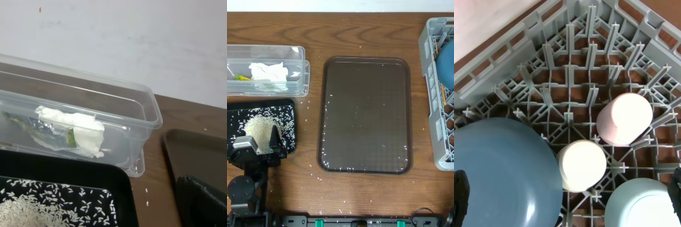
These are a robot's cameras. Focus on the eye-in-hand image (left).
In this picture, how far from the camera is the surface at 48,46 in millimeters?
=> 557mm.
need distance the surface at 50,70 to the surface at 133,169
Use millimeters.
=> 230mm.
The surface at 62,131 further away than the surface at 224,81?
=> No.
